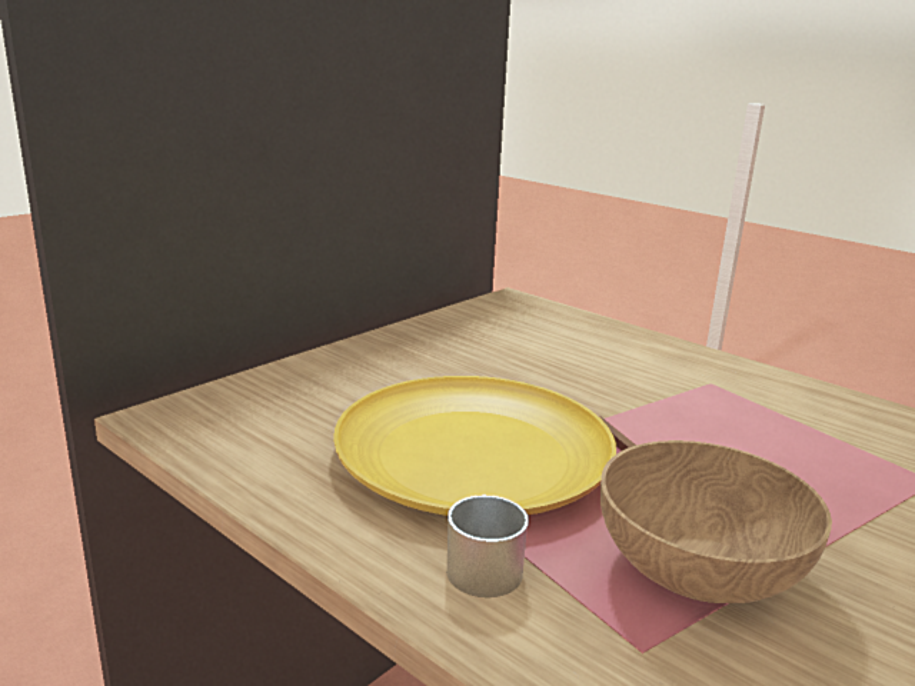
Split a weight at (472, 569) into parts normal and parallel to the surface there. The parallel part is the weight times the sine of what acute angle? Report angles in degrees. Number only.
90
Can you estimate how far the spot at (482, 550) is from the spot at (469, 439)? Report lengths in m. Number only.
0.242
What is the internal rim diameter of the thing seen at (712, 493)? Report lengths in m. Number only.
0.163
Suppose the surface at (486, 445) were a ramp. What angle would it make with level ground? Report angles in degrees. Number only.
0
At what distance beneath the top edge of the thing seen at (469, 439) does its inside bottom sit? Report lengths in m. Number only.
0.023
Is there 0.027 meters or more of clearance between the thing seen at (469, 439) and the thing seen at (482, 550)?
No
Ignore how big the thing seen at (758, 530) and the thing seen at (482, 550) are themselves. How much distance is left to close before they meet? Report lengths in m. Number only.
0.059
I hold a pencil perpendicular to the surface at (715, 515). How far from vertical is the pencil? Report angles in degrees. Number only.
42
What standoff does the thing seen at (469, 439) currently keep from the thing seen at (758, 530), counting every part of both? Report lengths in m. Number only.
0.032
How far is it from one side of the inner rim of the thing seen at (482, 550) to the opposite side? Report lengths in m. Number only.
0.057
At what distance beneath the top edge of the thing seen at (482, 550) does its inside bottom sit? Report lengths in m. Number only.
0.049
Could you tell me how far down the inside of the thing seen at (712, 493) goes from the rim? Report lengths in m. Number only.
0.066
